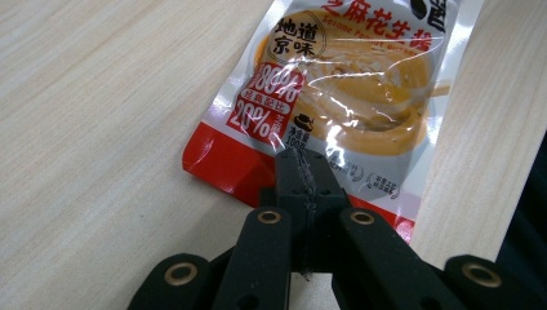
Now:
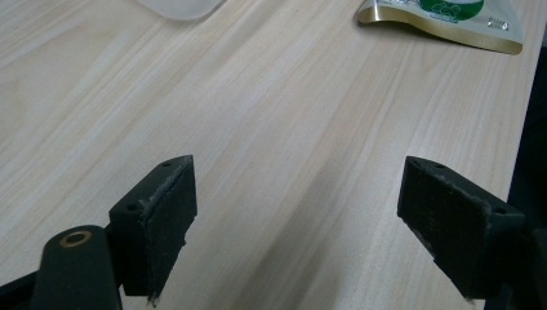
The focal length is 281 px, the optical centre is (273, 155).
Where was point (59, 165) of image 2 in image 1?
[68, 39]
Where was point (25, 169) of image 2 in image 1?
[31, 38]
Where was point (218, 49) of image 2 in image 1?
out of view
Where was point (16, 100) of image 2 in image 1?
out of view
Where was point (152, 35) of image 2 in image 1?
out of view
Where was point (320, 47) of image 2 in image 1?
out of view
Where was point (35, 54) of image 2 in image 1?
out of view
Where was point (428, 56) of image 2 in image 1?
out of view
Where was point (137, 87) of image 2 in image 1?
out of view
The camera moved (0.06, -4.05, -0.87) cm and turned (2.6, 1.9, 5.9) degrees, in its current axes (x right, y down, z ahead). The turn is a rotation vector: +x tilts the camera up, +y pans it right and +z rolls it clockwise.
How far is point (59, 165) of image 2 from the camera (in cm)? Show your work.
Same point in image 1: (68, 39)
Lens distortion: small
Corrected for the turn = (68, 39) rotated by (-2.6, -1.9, -5.9) degrees = (46, 73)
Parallax in y = 73 - 165 = -92 px
Pixels from centre = 73 - 155 = -82 px
Depth = (focal length · move down - pixels from centre · move ahead) / parallax = (281 · (-4.05) - (-82) · (-0.87)) / (-92) = (-1138.05 - 71.34) / (-92) = -1209.39 / (-92) = 13.1 cm
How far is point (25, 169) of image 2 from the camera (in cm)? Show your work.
Same point in image 1: (31, 38)
Lens distortion: small
Corrected for the turn = (31, 38) rotated by (-2.6, -1.9, -5.9) degrees = (8, 76)
Parallax in y = 76 - 169 = -93 px
Pixels from centre = 76 - 155 = -79 px
Depth = (focal length · move down - pixels from centre · move ahead) / parallax = (281 · (-4.05) - (-79) · (-0.87)) / (-93) = (-1138.05 - 68.73) / (-93) = -1206.78 / (-93) = 13.0 cm
